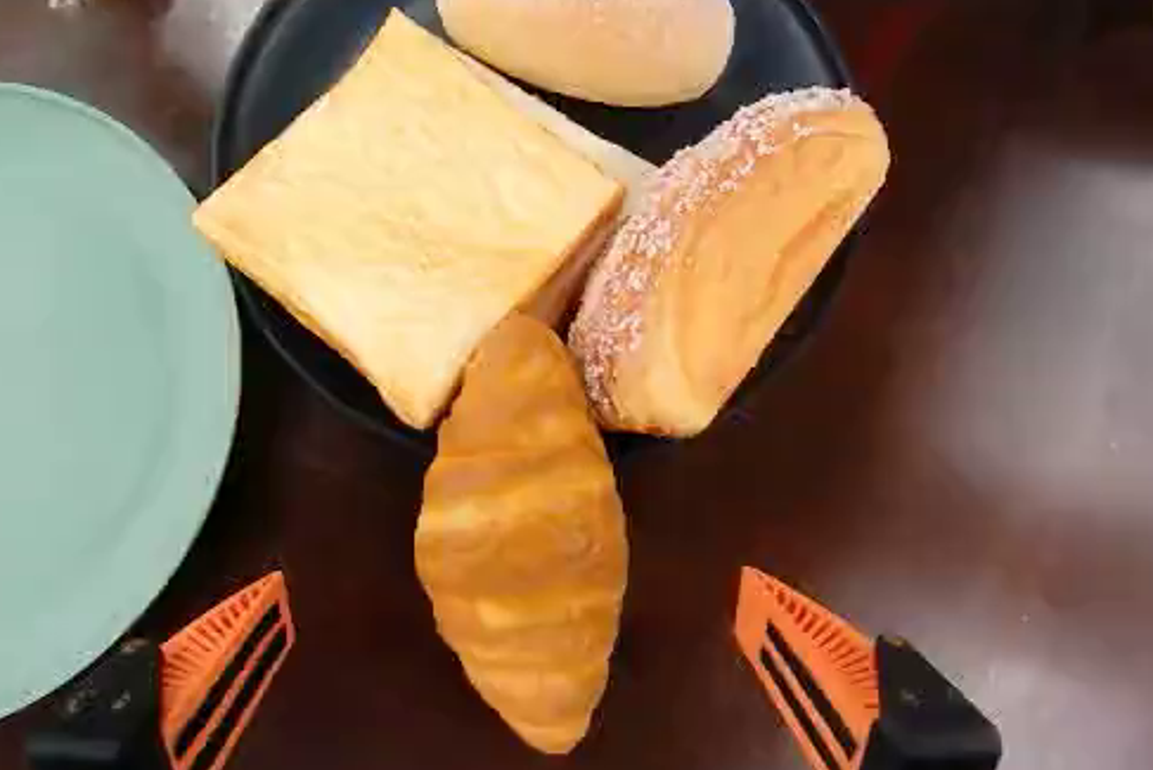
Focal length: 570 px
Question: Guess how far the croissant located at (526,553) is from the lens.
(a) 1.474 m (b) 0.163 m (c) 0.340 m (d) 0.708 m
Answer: b

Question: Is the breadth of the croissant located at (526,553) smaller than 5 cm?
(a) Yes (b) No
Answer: b

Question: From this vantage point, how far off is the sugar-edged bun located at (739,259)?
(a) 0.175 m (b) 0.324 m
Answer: a

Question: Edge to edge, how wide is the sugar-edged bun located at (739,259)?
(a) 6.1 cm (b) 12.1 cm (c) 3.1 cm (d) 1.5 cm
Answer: a

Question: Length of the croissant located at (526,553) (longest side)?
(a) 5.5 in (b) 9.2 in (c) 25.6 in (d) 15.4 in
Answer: a

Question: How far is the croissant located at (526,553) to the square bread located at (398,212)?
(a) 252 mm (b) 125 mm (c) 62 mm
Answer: b

